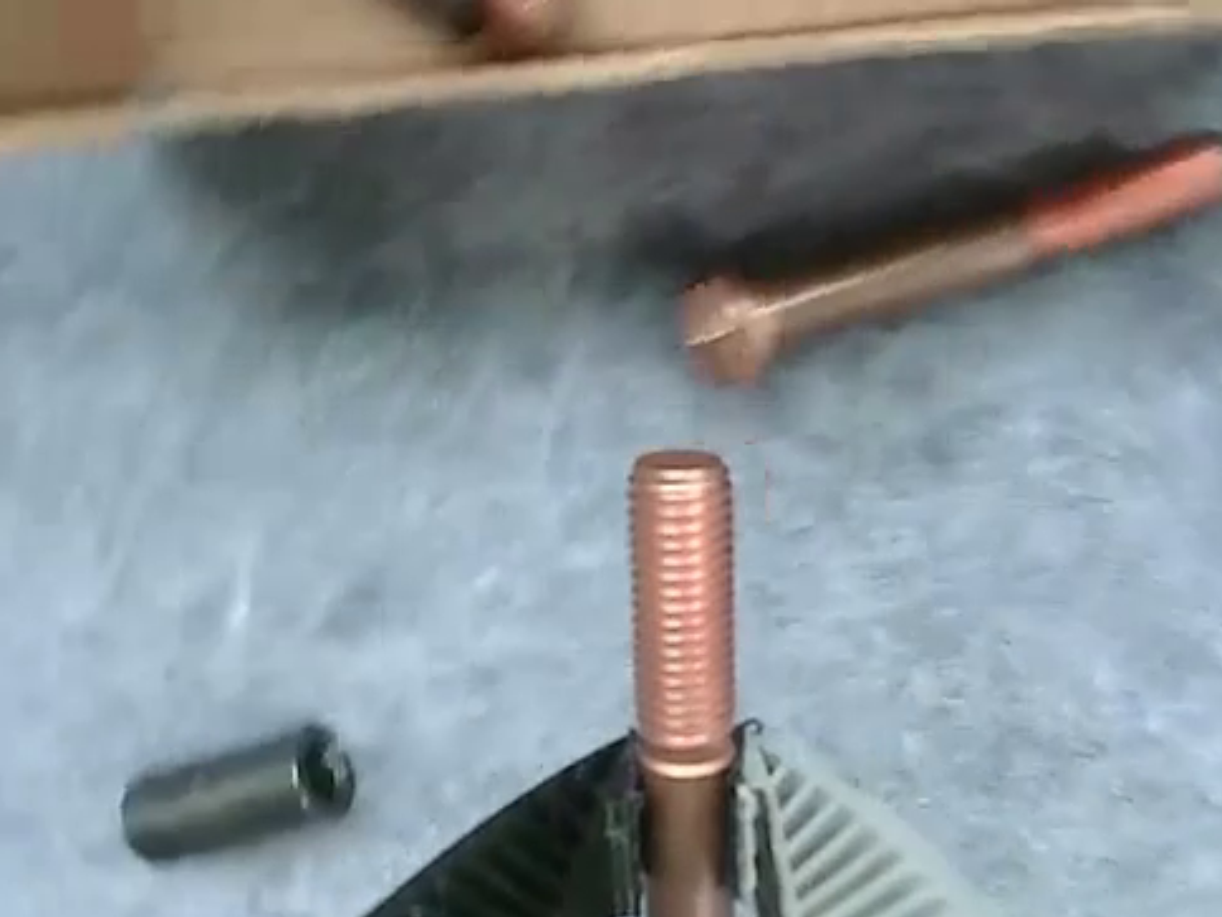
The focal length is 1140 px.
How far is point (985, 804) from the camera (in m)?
0.202
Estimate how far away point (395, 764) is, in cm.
20.1
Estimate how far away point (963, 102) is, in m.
0.155
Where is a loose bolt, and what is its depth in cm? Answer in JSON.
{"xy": [958, 246], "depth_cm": 16.2}
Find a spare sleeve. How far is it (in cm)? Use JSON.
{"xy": [238, 789], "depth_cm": 19.0}
